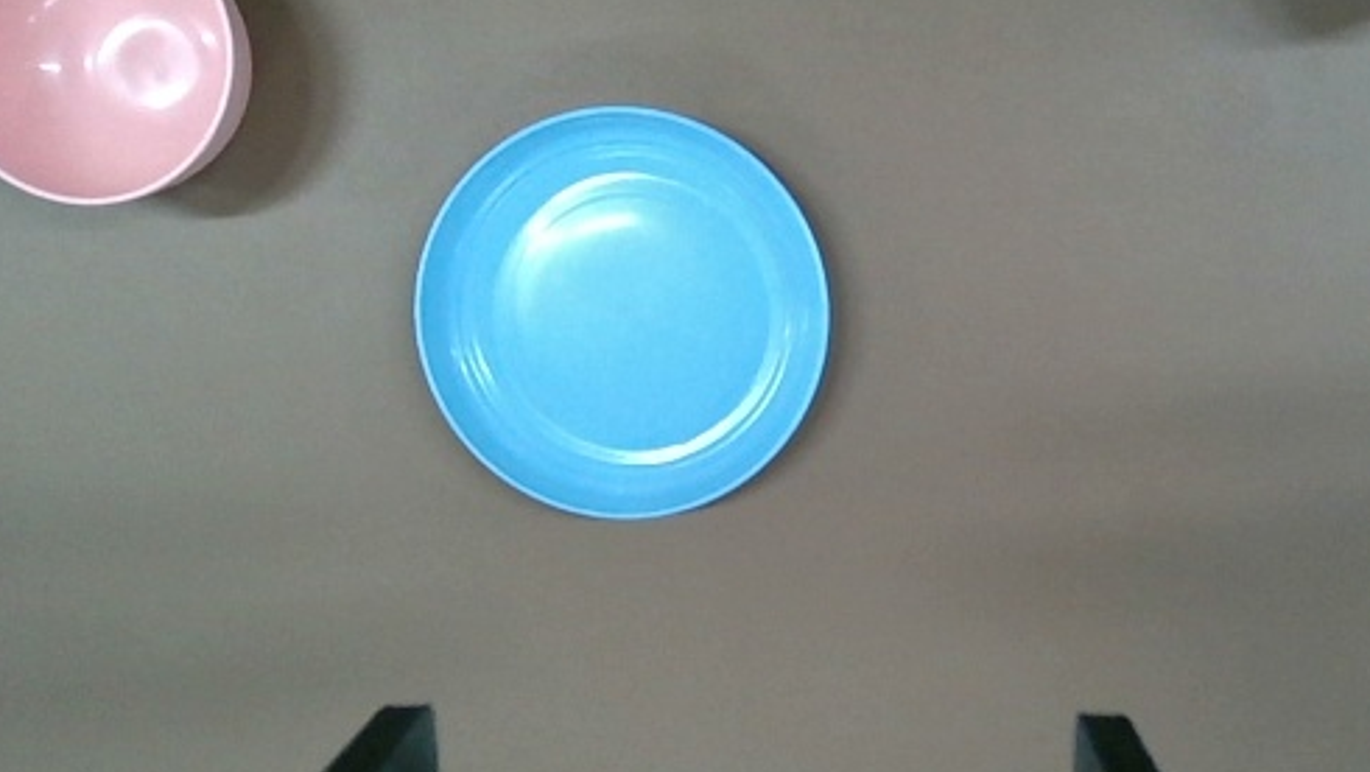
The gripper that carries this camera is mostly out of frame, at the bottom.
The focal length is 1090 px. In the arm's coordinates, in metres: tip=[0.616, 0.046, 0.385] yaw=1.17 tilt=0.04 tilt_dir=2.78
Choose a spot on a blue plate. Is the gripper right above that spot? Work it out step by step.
Blue plate: pixel (622, 297)
Spot straight below the gripper: (810, 407)
Error right in the image ≈ -0.093 m
Error up in the image ≈ 0.056 m
Image right, in the arm's axes = (cos(yaw), sin(yaw)) = (cos(1.17), sin(1.17)) = (0.390, 0.921)
Image up, in the arm's axes = (-sin(yaw), cos(yaw)) = (-0.921, 0.390)
Move = error right × image right + error up × image up = -0.093 × (0.390, 0.921) + 0.056 × (-0.921, 0.390) = (-0.088, -0.064) m
New position = tip + move = (0.616, 0.046) + (-0.088, -0.064) = (0.528, -0.018) m
Distance to move = √((-0.088)² + (-0.064)²) = 0.109 m
Lined up (within 0.02 m)? 0.109 ≥ 0.02, so no
